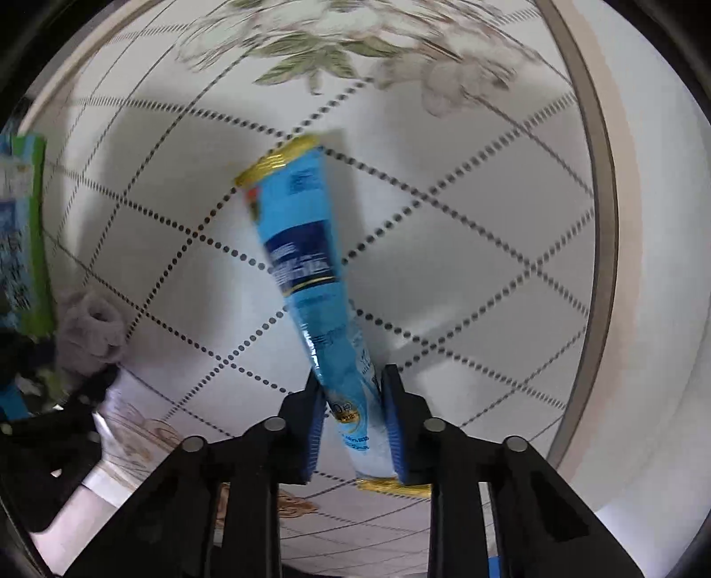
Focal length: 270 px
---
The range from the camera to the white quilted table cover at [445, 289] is 11.6 centimetres.
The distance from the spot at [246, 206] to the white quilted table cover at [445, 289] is 9.5 centimetres.
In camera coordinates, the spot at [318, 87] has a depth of 9.2 centimetres.
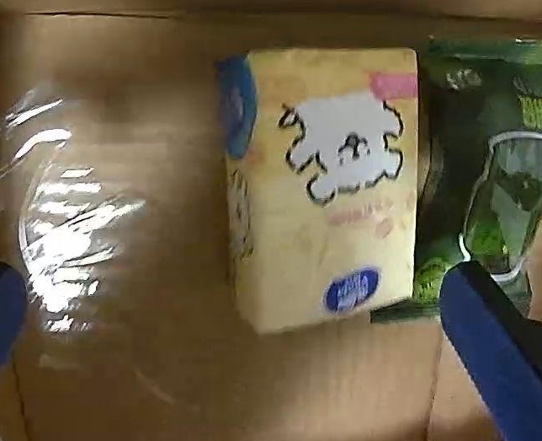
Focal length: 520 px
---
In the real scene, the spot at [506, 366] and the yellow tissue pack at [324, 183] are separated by 8.6 centimetres, point to point.
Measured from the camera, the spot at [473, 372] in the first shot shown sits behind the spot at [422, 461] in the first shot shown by 6.1 centimetres.
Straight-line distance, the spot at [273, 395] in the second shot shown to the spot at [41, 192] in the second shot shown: 13.4 centimetres.
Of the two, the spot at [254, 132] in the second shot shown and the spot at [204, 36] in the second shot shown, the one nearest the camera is the spot at [254, 132] in the second shot shown.
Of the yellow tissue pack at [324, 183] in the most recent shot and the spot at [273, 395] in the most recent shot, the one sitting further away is the spot at [273, 395] in the most recent shot.
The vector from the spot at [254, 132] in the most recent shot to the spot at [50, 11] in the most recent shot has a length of 8.8 centimetres.
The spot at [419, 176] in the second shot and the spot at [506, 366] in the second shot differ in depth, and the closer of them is the spot at [506, 366] in the second shot.
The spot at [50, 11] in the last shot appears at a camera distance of 16.2 centimetres.
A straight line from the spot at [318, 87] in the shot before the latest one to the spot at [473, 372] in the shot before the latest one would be 15.4 centimetres long.
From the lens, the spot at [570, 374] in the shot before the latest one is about 12.6 centimetres away.
